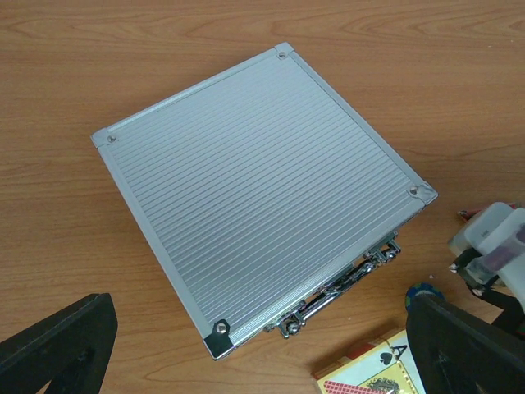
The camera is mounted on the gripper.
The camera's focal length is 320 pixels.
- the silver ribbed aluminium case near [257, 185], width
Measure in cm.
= 19.8
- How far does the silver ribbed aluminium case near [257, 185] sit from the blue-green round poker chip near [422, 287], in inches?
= 7.7
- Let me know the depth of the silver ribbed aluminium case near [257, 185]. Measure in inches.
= 9.6
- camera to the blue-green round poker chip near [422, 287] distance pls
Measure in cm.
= 30.7
